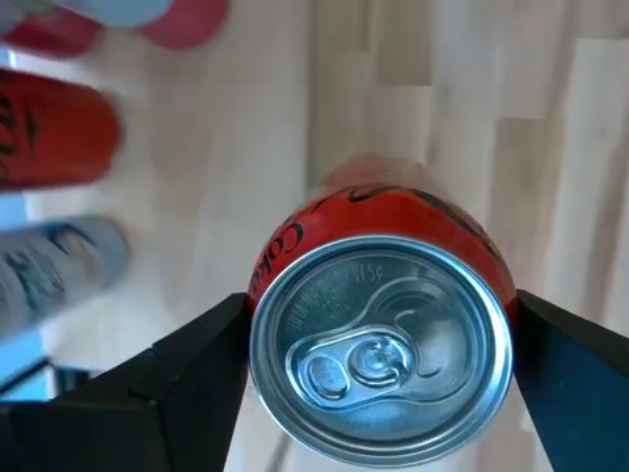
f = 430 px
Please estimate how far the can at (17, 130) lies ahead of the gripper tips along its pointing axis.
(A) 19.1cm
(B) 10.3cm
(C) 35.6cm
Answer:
(B) 10.3cm
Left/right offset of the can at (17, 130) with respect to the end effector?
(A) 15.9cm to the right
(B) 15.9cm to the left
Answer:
(B) 15.9cm to the left
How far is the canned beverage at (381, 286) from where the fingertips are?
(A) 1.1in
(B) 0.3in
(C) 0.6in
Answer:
(A) 1.1in
